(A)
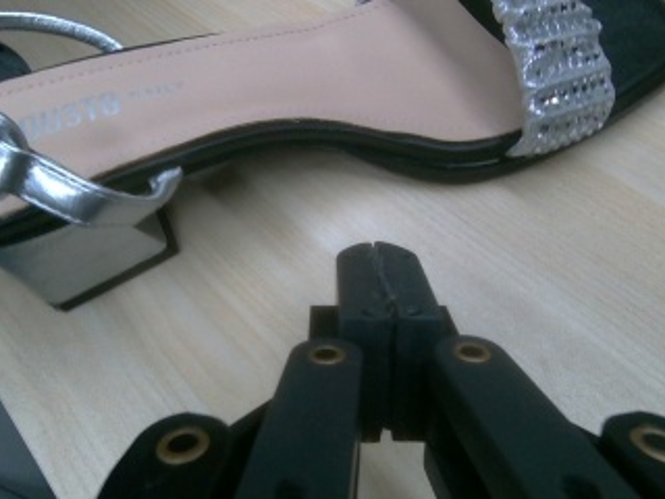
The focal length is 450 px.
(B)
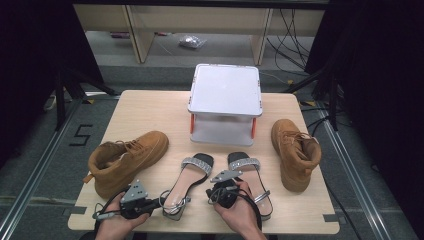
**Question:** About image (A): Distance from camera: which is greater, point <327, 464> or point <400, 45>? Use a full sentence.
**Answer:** Comparing how far point <327, 464> and point <400, 45> are from the camera, the farther is point <400, 45>.

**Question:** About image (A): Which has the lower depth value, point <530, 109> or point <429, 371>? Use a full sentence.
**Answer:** Between point <530, 109> and point <429, 371>, the one more in the foreground is point <429, 371>.

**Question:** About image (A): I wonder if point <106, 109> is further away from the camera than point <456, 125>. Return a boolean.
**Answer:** false

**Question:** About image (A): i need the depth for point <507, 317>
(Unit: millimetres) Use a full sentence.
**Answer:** Point <507, 317> is at a depth of 132mm.

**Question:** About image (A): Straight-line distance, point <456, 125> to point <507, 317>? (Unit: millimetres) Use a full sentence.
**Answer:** The Euclidean distance from point <456, 125> to point <507, 317> measures 64mm.

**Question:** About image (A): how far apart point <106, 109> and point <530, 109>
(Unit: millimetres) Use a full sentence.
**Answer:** As the crow flies, point <106, 109> to point <530, 109> is 124mm.

